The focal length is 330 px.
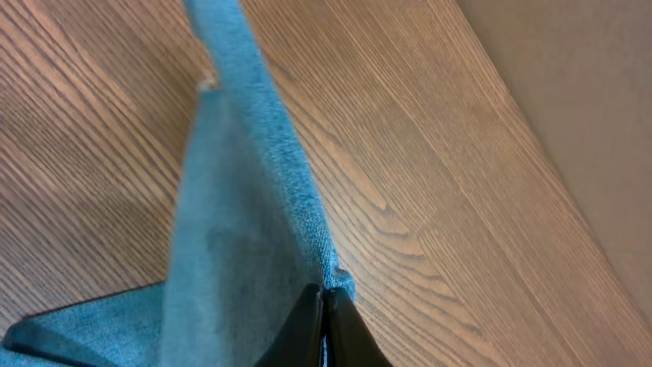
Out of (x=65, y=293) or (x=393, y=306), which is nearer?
(x=65, y=293)

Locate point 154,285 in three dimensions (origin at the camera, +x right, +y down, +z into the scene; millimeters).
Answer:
(-119, 70, 227)

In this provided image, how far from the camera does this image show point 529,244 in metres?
0.416

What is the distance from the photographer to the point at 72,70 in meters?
0.220

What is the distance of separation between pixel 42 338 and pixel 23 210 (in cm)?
7.8

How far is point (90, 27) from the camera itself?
0.228 metres

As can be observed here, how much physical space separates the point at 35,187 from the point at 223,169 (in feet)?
0.376

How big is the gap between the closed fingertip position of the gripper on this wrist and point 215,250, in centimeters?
16.9

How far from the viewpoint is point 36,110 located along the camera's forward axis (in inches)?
8.24

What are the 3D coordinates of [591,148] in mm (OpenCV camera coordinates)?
(329, -45, 408)

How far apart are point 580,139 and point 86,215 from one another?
0.520m

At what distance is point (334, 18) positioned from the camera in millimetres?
321

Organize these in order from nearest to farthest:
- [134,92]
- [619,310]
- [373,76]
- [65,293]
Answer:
[65,293] → [134,92] → [373,76] → [619,310]

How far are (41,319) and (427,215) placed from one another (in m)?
0.317

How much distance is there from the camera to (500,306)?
38.1 cm

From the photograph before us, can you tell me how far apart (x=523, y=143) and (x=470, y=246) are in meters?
0.170

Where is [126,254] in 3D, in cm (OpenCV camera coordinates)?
(-13.6, 4.7, 22.3)

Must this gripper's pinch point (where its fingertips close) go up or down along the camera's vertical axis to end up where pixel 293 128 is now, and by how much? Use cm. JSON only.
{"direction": "up", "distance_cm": 8.1}

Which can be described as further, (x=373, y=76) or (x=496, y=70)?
(x=496, y=70)

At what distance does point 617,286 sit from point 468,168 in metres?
0.351

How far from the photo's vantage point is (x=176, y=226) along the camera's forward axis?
9.37 inches

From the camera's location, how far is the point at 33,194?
0.669 ft

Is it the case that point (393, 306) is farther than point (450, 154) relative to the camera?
No

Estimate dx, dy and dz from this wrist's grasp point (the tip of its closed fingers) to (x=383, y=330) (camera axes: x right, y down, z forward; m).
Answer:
(0.053, 0.102, 0.210)

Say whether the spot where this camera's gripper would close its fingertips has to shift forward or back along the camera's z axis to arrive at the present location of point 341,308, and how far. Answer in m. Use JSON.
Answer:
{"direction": "back", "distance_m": 0.019}

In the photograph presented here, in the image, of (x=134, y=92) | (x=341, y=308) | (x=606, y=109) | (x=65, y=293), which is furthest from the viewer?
(x=606, y=109)

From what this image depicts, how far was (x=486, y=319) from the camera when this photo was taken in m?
0.367
